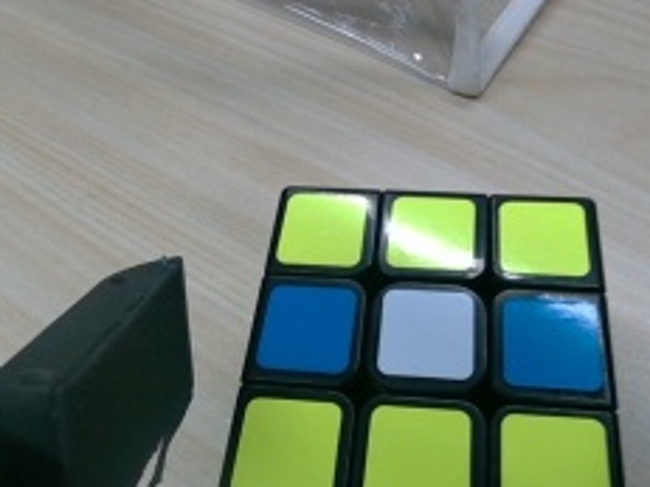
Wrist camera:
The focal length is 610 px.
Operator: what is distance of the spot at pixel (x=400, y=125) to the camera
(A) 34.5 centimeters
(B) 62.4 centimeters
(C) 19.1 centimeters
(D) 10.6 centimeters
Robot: C
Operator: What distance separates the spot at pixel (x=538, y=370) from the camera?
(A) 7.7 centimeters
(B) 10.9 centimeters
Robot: A
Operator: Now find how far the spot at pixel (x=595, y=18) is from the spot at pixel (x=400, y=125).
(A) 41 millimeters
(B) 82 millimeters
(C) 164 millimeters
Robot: B
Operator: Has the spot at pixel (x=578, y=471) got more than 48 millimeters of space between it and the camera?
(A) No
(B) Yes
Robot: B
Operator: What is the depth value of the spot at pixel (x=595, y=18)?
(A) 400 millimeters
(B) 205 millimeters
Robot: B
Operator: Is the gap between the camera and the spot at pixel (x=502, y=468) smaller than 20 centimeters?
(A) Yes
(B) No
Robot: A
